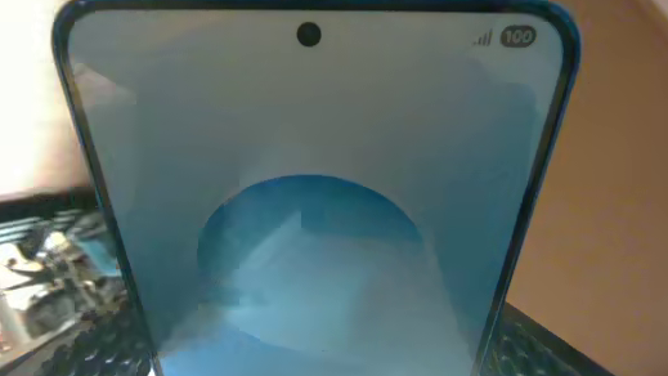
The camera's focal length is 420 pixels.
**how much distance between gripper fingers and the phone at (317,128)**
0.050 m

